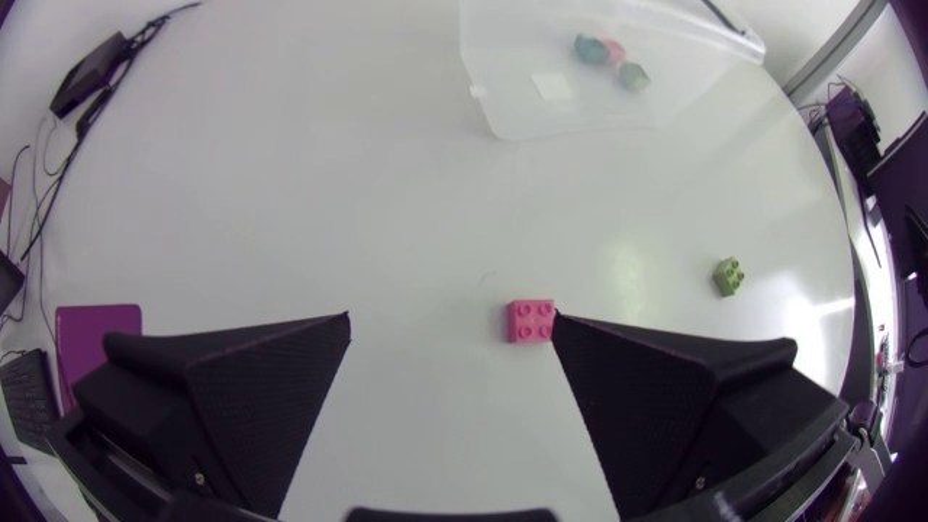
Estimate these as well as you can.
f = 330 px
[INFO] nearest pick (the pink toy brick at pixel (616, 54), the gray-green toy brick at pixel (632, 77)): The pink toy brick.
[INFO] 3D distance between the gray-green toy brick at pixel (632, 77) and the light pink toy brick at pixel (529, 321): 218 mm.
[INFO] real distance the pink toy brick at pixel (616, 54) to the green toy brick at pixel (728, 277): 258 mm.
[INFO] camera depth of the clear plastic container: 329 mm.
